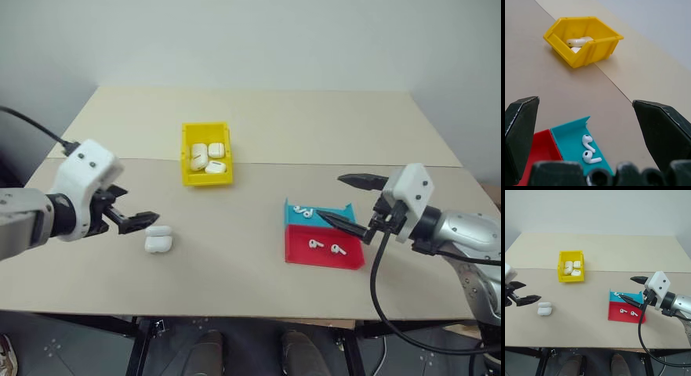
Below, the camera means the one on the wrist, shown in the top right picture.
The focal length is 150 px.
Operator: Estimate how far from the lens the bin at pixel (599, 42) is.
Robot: 35.5 cm
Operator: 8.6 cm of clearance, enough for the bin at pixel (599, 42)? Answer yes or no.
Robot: no
